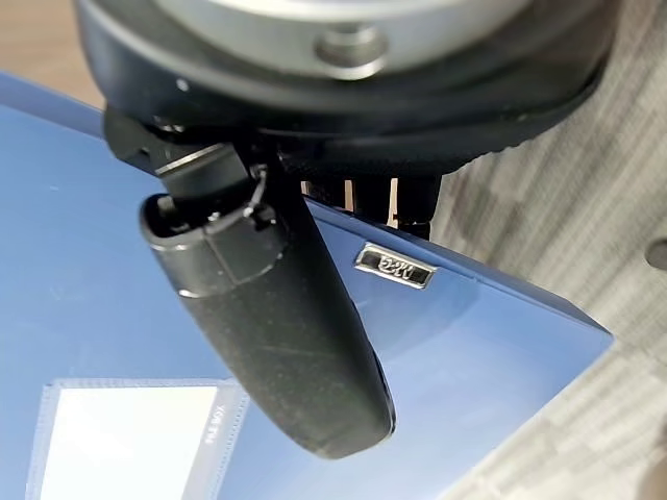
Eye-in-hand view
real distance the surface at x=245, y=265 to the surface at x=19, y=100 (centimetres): 7.2
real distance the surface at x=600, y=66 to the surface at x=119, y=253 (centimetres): 11.3
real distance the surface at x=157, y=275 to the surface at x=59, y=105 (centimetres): 4.7
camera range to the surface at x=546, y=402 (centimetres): 17.1
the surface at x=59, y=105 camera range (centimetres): 7.5
